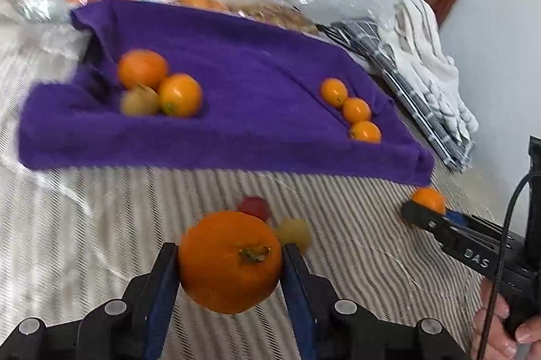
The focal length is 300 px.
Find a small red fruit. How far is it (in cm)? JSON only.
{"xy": [259, 207], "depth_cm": 17.8}
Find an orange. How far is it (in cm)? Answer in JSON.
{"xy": [139, 66], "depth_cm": 20.9}
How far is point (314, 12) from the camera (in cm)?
43.4
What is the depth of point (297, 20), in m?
0.427
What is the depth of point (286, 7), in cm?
40.6
